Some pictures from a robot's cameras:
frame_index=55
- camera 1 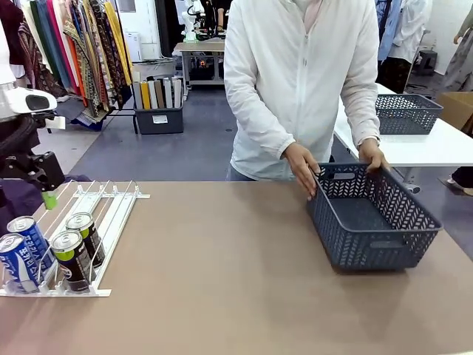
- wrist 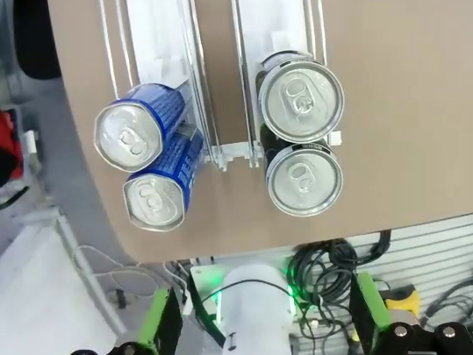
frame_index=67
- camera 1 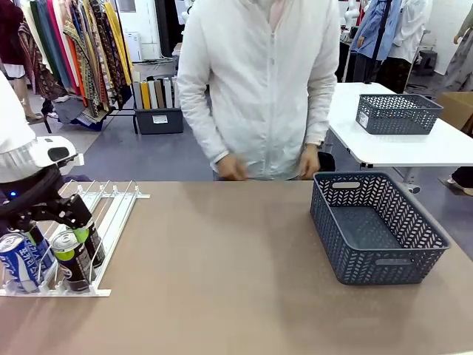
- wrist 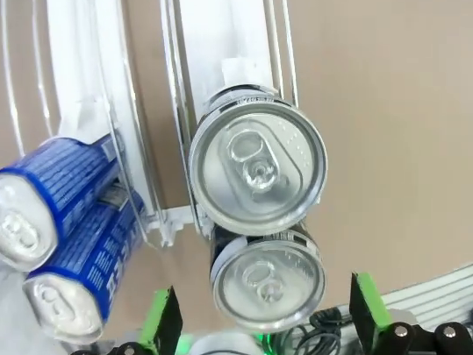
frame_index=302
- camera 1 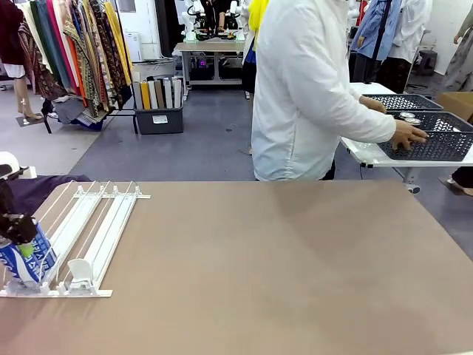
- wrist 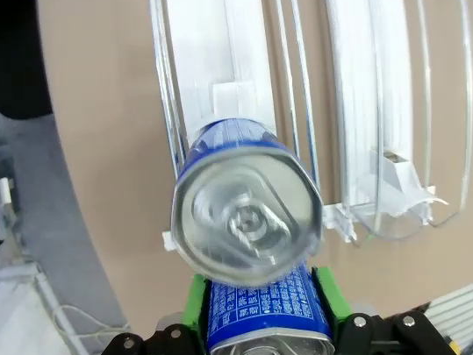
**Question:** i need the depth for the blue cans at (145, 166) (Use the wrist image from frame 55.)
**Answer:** I'd estimate 22 cm.

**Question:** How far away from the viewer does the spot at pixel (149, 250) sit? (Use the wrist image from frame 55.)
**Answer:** 43 cm, roughly.

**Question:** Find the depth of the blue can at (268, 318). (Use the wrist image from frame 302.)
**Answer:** Its depth is about 10 cm.

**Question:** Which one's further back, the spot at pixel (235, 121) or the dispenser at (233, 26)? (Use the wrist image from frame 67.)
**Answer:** The dispenser at (233, 26) is the farther one.

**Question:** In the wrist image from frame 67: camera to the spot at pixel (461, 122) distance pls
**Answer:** About 27 cm.

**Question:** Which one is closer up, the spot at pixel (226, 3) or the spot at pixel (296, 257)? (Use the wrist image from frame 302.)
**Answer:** Pretty sure it's the spot at pixel (296, 257).

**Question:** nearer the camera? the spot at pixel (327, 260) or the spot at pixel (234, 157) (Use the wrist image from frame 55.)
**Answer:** The spot at pixel (234, 157) is closer to the camera.

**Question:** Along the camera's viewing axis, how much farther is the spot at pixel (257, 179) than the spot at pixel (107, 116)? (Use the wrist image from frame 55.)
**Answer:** 17 cm more distance.

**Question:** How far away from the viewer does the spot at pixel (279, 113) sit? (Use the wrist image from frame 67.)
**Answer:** 12 cm.

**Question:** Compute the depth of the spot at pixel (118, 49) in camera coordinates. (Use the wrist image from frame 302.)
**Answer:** Roughly 21 cm.

